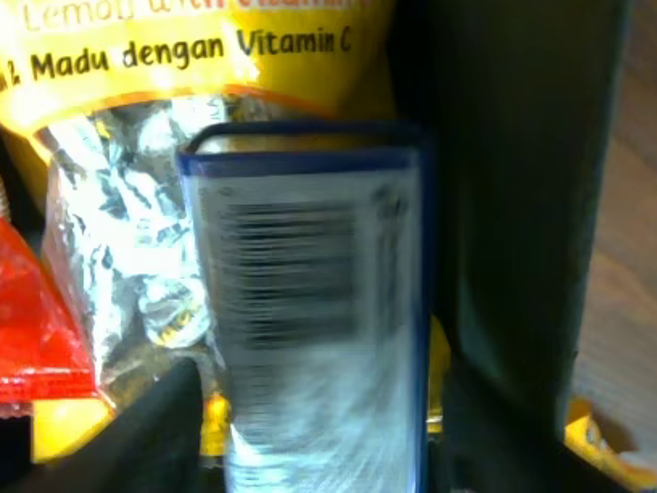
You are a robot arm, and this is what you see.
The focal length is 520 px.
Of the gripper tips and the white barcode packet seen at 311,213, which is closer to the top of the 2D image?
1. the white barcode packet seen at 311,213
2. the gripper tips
1. the white barcode packet seen at 311,213
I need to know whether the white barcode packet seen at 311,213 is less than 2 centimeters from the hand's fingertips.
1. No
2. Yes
1. No
